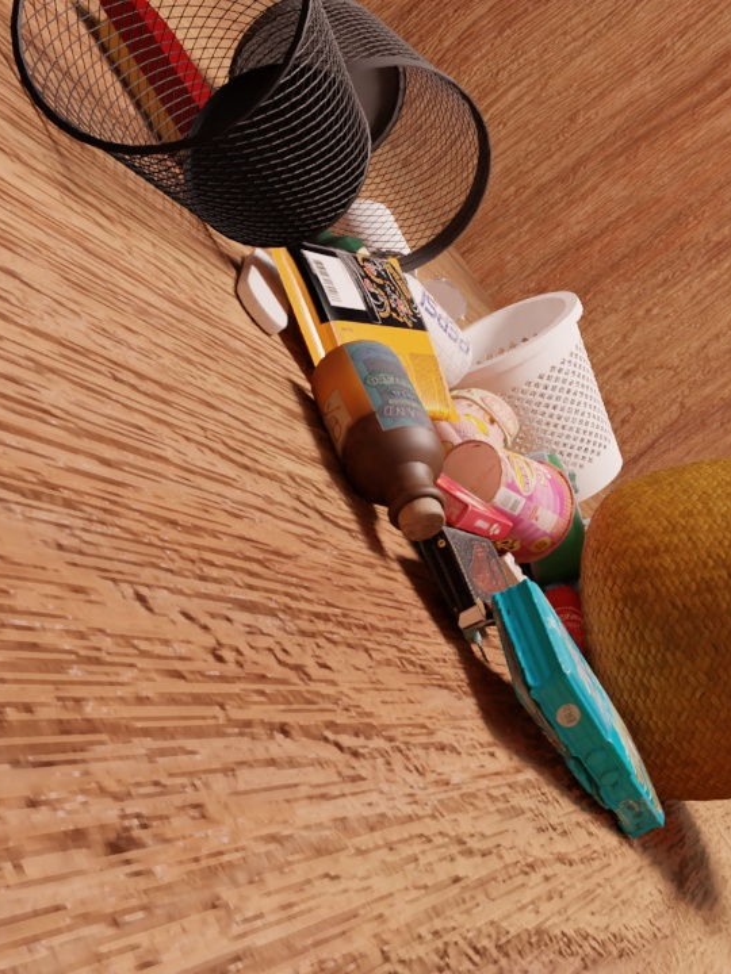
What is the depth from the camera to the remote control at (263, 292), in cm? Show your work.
Opposite edges: (251, 252), (278, 334)
Actual size across the line of sight ~ 6.5 cm
Apparent size = sqrt((278 - 251)**2 + (334 - 252)**2) = 86 px
Focal length ~ 1240 px
Distance = focal length * actual size / apparent size = 1240 * 6.5 / 86 = 93.7 cm
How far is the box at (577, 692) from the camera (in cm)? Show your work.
Opposite edges: (498, 593), (650, 831)
Actual size across the line of sight ~ 20.0 cm
Apparent size = sqrt((650 - 498)**2 + (831 - 593)**2) = 282 px
Distance = focal length * actual size / apparent size = 1240 * 20.0 / 282 = 87.9 cm
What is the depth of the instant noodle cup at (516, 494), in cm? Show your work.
Opposite edges: (465, 440), (551, 552)
Actual size across the line of sight ~ 12.3 cm
Apparent size = sqrt((551 - 465)**2 + (552 - 440)**2) = 141 px
Distance = focal length * actual size / apparent size = 1240 * 12.3 / 141 = 108.2 cm
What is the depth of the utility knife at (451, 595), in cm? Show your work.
Opposite edges: (427, 540), (495, 670)
Actual size across the line of sight ~ 10.4 cm
Apparent size = sqrt((495 - 427)**2 + (670 - 540)**2) = 147 px
Distance = focal length * actual size / apparent size = 1240 * 10.4 / 147 = 87.7 cm
